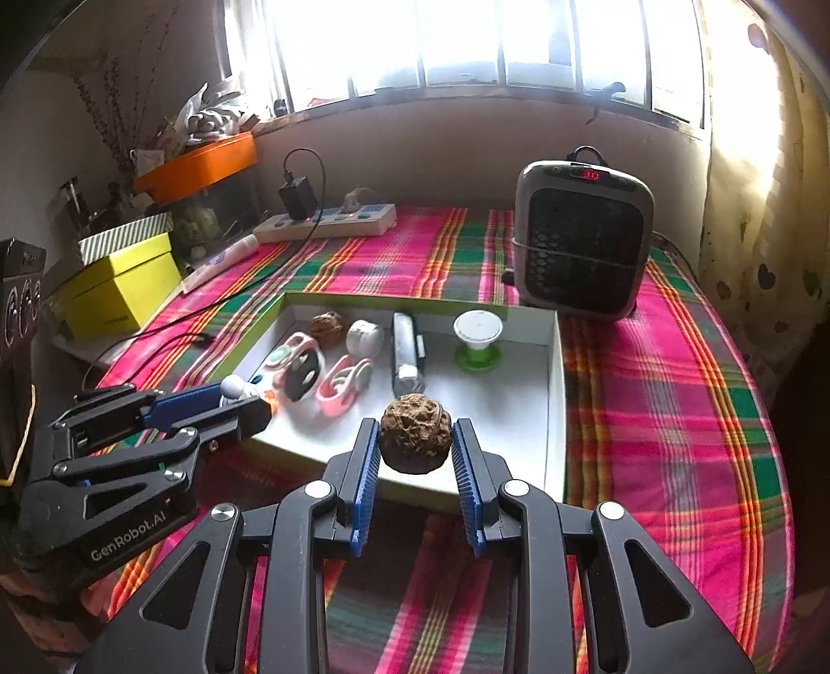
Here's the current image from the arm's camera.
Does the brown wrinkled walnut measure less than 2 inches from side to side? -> Yes
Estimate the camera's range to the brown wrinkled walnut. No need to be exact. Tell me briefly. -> Roughly 4 inches.
